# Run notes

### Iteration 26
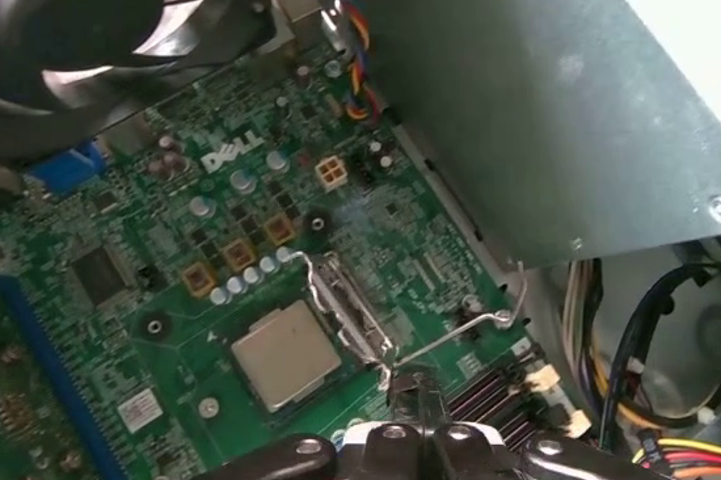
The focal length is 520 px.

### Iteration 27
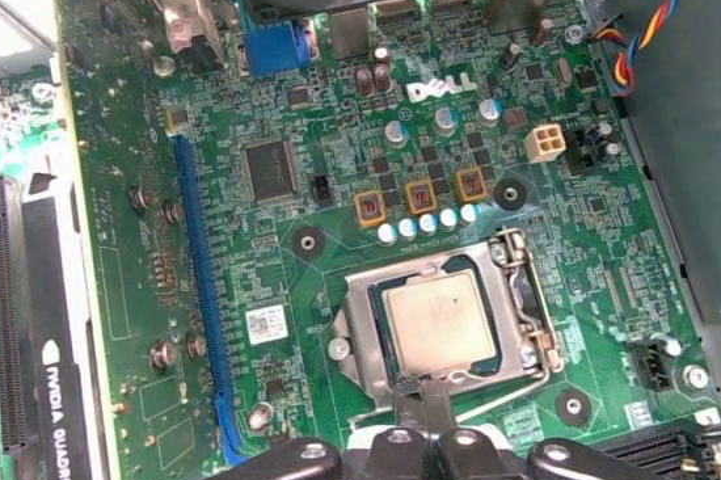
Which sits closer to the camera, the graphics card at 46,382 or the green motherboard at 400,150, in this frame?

the graphics card

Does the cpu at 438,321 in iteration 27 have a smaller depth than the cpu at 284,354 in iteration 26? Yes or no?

yes

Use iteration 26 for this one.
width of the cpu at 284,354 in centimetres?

3.4 cm

